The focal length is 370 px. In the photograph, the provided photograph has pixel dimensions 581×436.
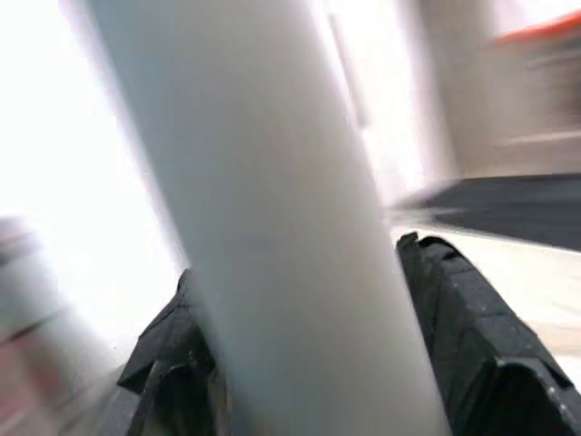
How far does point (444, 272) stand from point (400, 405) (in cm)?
2.6

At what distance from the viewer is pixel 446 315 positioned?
0.066 metres

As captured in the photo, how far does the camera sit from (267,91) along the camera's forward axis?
0.059 m

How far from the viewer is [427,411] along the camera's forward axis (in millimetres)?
61

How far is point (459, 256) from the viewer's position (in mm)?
79

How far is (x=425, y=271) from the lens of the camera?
0.249 feet

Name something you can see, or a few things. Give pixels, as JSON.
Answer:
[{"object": "white leg", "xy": [273, 228]}]

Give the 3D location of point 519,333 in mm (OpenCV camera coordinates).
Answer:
(38, 20, 60)

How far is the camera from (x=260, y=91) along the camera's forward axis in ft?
0.195

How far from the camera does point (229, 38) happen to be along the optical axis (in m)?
0.062

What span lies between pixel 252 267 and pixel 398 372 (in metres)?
0.030

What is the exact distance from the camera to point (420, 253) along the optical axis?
8.0 cm

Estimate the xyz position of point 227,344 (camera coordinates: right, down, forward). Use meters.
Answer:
(-0.011, 0.022, 0.062)
